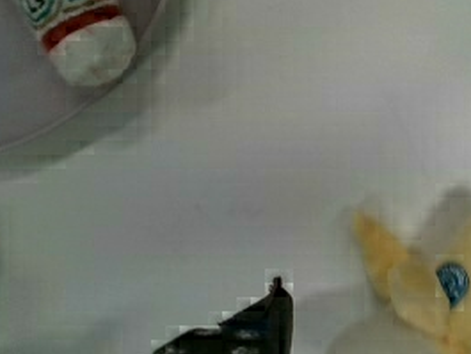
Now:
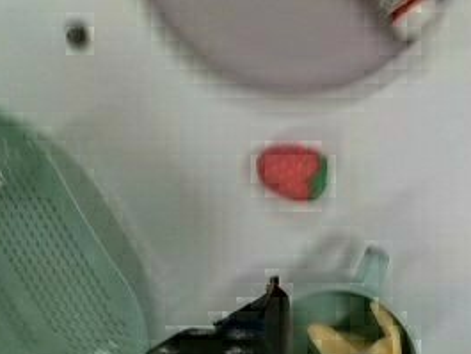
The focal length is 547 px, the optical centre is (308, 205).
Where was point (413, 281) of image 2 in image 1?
out of view
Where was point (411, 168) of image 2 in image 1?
out of view
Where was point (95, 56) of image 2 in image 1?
out of view
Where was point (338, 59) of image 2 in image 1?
out of view
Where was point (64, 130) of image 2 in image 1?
out of view
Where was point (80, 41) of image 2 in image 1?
out of view
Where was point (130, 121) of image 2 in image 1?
out of view
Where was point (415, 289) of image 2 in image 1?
out of view
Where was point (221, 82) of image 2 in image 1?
out of view
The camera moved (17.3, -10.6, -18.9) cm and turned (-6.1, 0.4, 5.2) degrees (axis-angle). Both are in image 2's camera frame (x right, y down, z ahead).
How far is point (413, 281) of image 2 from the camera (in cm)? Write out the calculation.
In image 1: out of view, so can't triangulate
Estimated depth ≈ 43.8 cm
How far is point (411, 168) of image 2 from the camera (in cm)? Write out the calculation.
In image 1: out of view, so can't triangulate
Estimated depth ≈ 43.6 cm
